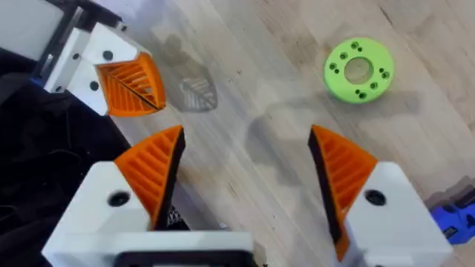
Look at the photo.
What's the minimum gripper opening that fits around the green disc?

3.5in

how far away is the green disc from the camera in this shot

15.4in

